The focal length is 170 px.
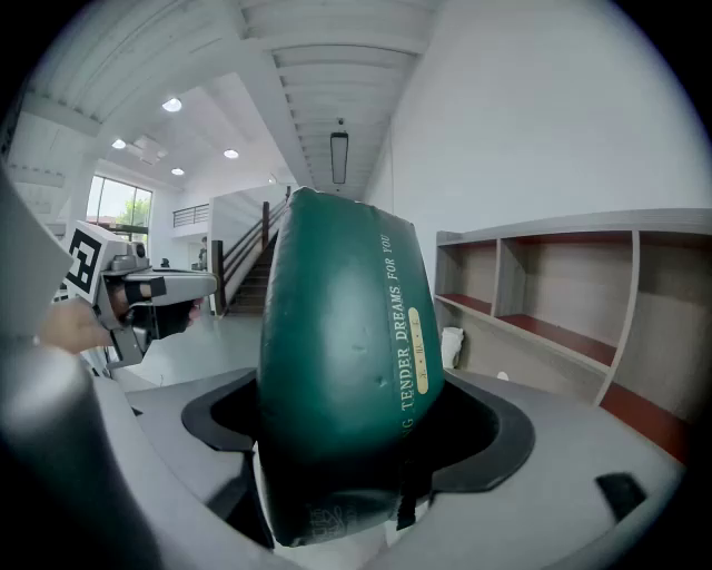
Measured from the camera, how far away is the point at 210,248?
7.848 feet

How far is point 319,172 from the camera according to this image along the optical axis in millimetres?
2782

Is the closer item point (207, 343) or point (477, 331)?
point (477, 331)

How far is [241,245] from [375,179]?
306.7 cm

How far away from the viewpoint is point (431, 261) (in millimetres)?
940

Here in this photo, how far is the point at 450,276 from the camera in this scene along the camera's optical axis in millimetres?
669

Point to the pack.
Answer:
[346,356]

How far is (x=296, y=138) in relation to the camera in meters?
1.785

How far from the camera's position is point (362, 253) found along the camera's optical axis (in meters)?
0.081

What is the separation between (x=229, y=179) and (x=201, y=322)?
11.057 ft

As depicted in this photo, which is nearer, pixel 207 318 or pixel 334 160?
pixel 334 160

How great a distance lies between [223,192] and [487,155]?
16.150 feet

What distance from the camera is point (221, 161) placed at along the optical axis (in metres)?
3.007

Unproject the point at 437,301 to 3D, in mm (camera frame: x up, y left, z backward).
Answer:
(-71, -355, -678)

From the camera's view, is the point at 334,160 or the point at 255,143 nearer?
the point at 334,160

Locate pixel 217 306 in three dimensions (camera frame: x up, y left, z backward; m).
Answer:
(-0.377, 2.341, -2.378)

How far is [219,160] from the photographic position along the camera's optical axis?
9.790ft

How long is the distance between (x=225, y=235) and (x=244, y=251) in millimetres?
586
